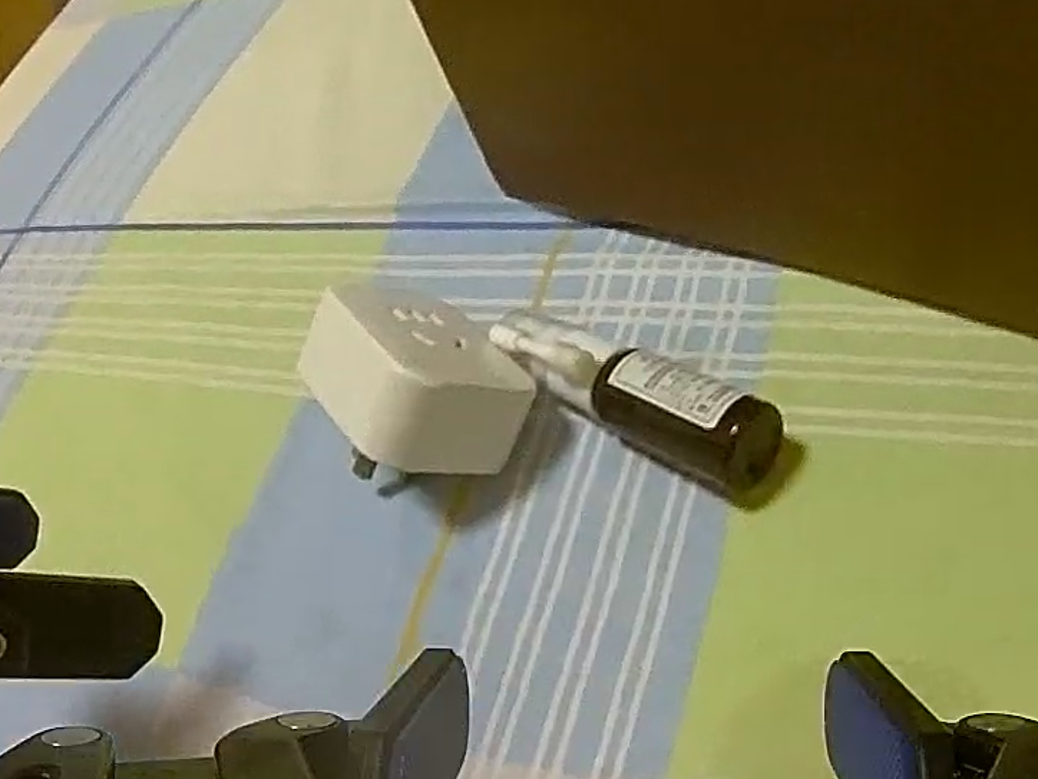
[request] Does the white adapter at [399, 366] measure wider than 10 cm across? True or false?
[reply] False
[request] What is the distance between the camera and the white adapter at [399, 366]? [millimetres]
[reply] About 260 mm
